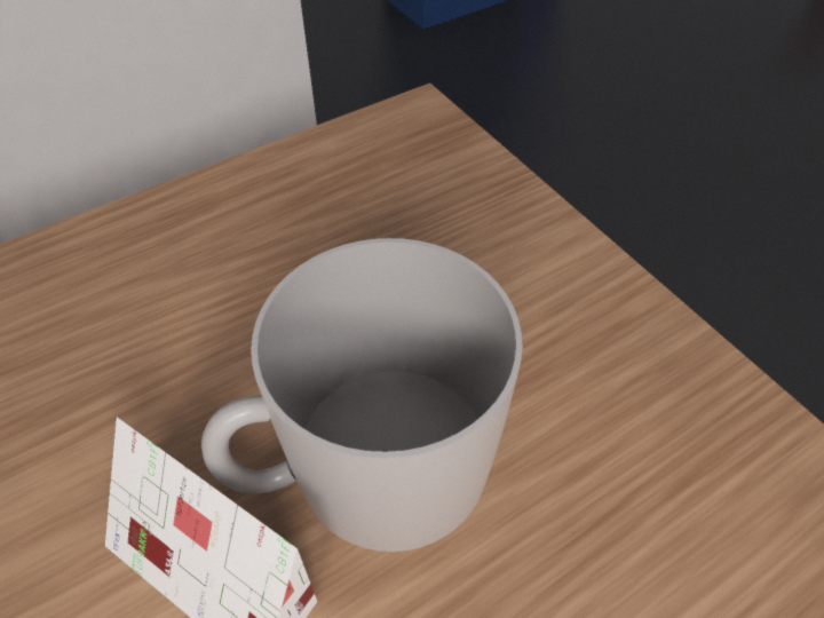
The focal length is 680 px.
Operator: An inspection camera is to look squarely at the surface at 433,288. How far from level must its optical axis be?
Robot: 1 deg
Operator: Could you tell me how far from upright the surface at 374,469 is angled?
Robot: 1 deg
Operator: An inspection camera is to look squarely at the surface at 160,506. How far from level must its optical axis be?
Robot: 28 deg
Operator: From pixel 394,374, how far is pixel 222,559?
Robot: 12.3 cm
